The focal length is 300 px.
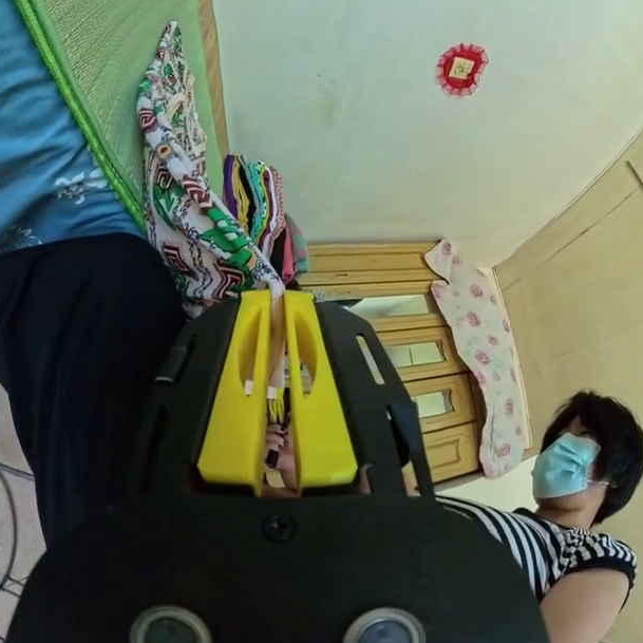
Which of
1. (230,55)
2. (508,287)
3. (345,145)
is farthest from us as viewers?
(508,287)

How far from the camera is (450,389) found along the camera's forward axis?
2793 millimetres

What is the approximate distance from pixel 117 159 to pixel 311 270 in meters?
2.51

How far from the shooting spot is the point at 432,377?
279.6 cm

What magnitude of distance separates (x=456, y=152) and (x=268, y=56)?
1605 millimetres

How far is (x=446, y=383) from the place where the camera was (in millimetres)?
2801

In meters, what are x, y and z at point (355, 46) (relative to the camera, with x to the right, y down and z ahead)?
(0.246, -1.475, 1.188)

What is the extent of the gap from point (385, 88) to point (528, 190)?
2.03 metres

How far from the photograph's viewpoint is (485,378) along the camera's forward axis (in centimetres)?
269.3

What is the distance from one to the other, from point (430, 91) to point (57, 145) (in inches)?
81.96

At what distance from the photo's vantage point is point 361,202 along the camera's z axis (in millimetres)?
2464

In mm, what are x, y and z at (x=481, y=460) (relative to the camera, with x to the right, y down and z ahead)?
(1582, 1342, 2519)

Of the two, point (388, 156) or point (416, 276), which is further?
point (416, 276)

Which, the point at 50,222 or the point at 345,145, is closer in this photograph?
the point at 50,222

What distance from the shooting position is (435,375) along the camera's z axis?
280.8cm

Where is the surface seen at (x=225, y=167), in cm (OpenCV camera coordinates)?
(-52.6, -87.3, 147.3)

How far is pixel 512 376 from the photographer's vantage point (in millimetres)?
2800

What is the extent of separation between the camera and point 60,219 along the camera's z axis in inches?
13.07

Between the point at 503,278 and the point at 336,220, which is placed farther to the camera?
the point at 503,278

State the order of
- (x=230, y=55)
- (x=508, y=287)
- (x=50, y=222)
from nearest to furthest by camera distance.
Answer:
(x=50, y=222) < (x=230, y=55) < (x=508, y=287)

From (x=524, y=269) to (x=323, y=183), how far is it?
122.06 inches

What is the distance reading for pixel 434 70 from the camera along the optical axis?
1.36 m

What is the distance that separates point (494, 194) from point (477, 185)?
30.2 centimetres
